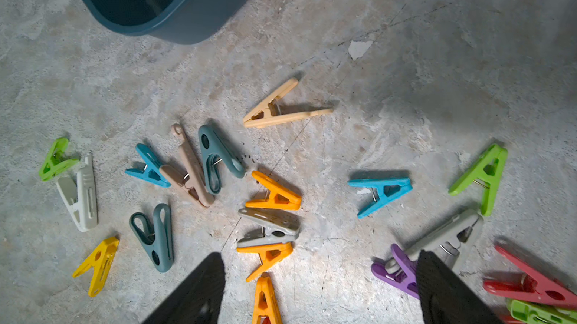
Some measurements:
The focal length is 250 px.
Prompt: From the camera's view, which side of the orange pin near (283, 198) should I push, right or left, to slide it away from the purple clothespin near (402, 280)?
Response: Right

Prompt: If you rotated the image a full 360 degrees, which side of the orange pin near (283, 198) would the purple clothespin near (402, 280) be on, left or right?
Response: Right

